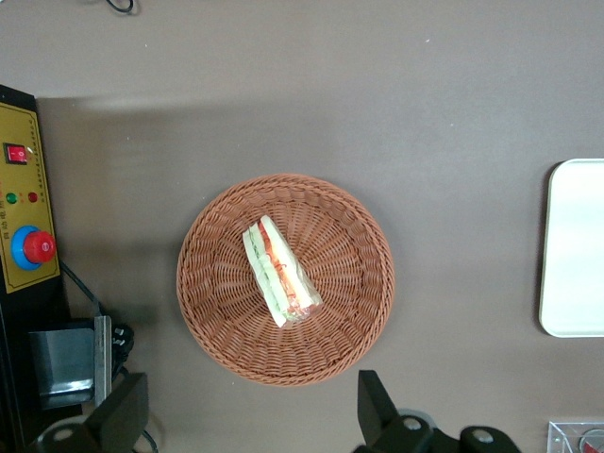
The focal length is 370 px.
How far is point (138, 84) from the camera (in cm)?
51.6
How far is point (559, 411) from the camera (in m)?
0.568
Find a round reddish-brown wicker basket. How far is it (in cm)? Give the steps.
Location: (218, 311)
Endpoints: (176, 279), (394, 279)
Span in pixels = 394 - 176 = 218 px
Real span ≈ 29.2 cm
Distance from the camera = focal length * real span / span in pixels = 370 * 29.2 / 218 = 49.6 cm
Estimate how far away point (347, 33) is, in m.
0.508
